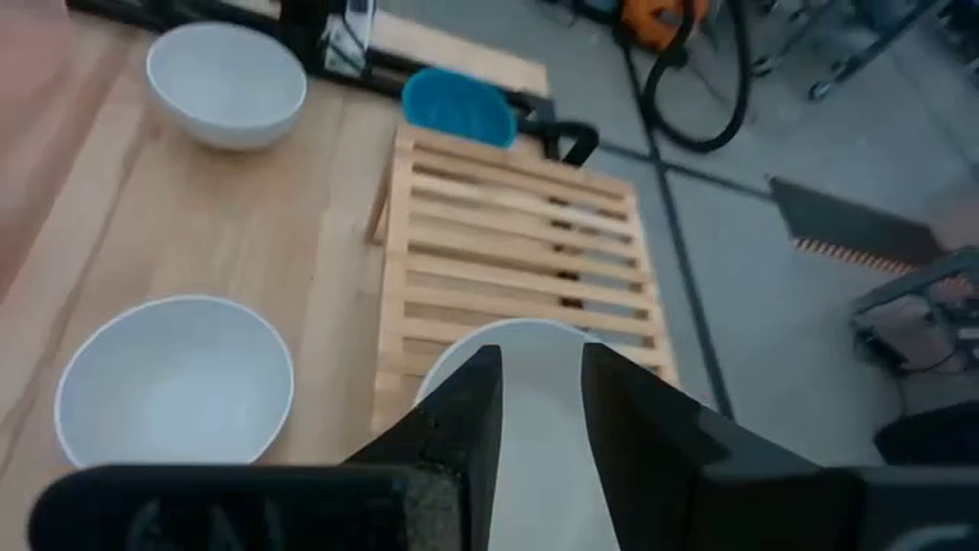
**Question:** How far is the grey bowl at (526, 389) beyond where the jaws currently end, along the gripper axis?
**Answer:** 0.198 m ahead.

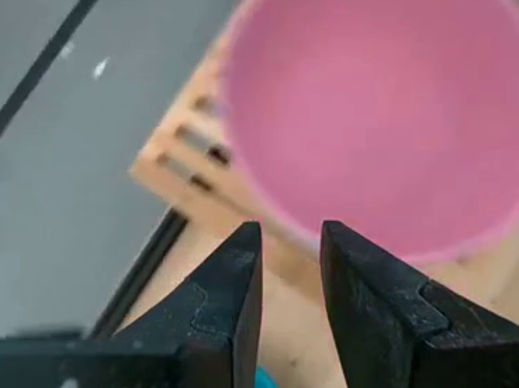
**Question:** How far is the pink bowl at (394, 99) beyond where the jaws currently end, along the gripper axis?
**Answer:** 0.137 m ahead.

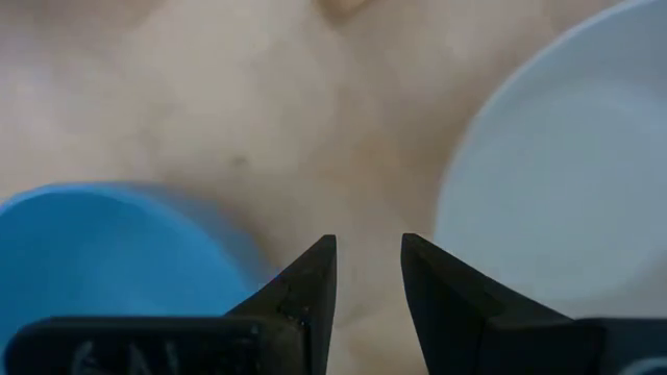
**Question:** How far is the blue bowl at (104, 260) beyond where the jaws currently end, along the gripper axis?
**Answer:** 0.080 m ahead.

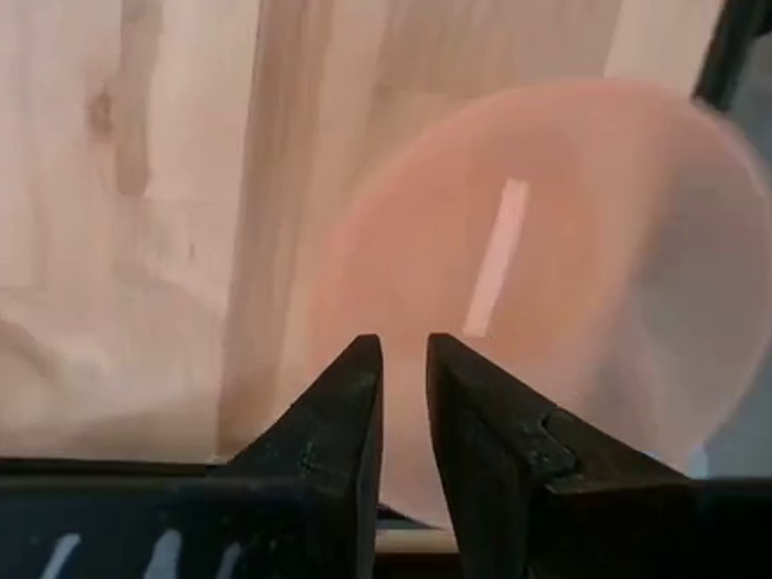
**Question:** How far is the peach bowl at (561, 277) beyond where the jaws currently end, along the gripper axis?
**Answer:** 0.152 m ahead.

